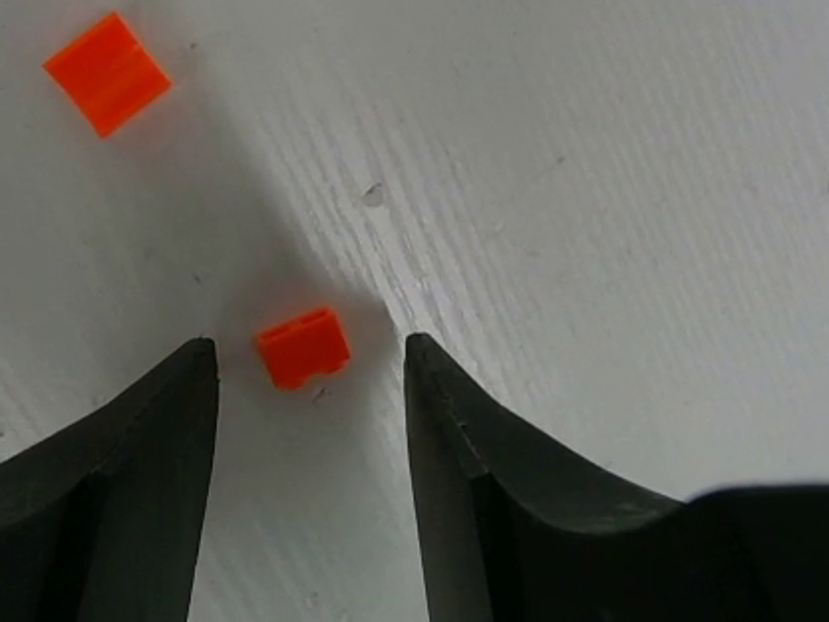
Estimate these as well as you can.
the small orange brick width - 1.7cm
